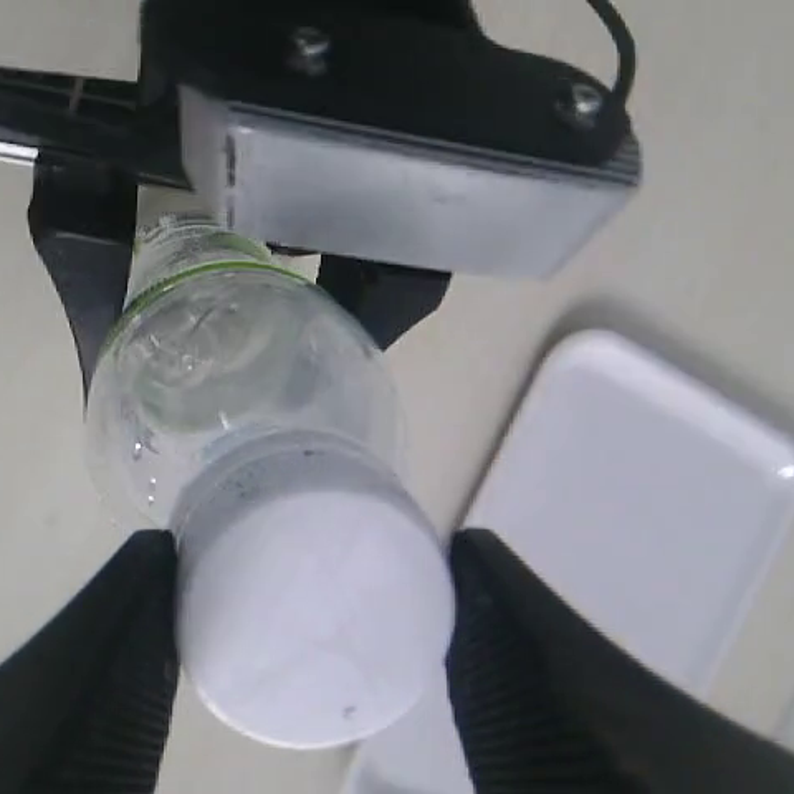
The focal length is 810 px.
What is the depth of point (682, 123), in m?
0.404
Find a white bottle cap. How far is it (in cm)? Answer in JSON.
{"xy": [316, 596], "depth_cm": 9.8}
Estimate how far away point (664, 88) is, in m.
0.397
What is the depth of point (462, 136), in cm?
12.3
